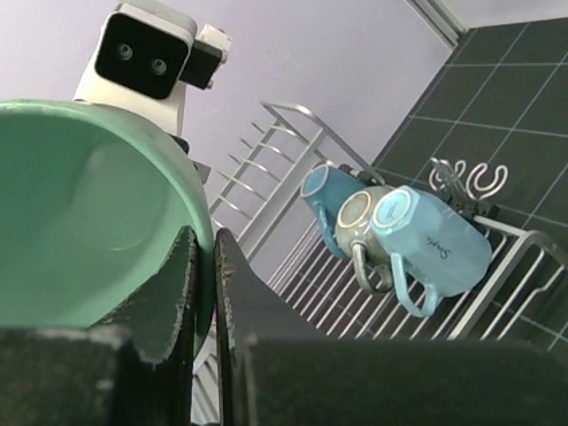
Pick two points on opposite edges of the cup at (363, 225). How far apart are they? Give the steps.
Real span ≈ 11.5 cm
Edges: (363, 190), (363, 288)
Span in the image = 288 - 190 = 98 px
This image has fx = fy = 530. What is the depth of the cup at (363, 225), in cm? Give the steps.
Distance = focal length * real span / span in the image = 530 * 11.5 / 98 = 62.2 cm
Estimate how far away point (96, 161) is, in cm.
18.9
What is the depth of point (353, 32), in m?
0.899
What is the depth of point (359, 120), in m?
0.933
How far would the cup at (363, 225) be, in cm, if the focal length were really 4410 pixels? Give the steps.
Distance = focal length * real span / span in the image = 4410 * 11.5 / 98 = 517.5 cm
